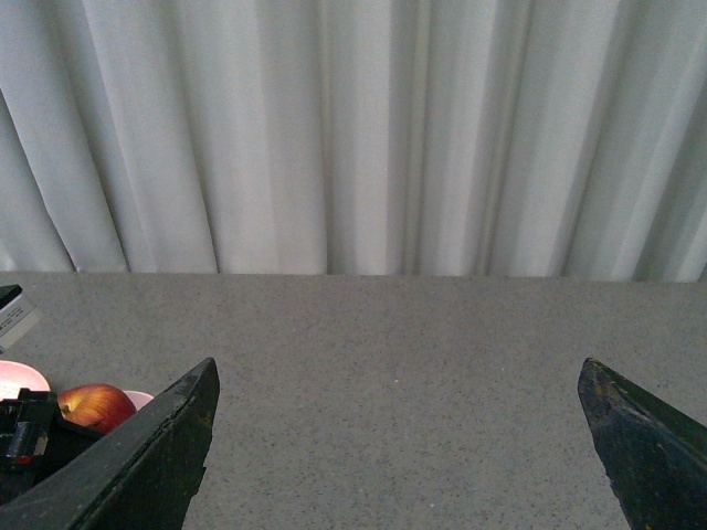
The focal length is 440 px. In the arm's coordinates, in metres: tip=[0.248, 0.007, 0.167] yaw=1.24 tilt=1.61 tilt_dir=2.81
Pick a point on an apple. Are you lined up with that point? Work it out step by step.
Apple: pixel (99, 407)
Where the gripper would land if lowered straight down: below the image
Error right in the image ≈ -0.215 m
Error up in the image ≈ 0.176 m
Image right, in the arm's axes = (cos(yaw), sin(yaw)) = (cos(1.24), sin(1.24)) = (0.325, 0.946)
Image up, in the arm's axes = (-sin(yaw), cos(yaw)) = (-0.946, 0.325)
Move = error right × image right + error up × image up = -0.215 × (0.325, 0.946) + 0.176 × (-0.946, 0.325) = (-0.236, -0.146) m
New position = tip + move = (0.248, 0.007) + (-0.236, -0.146) = (0.012, -0.139) m
Distance to move = √((-0.236)² + (-0.146)²) = 0.278 m
Lined up (within 0.02 m)? 0.278 ≥ 0.02, so no
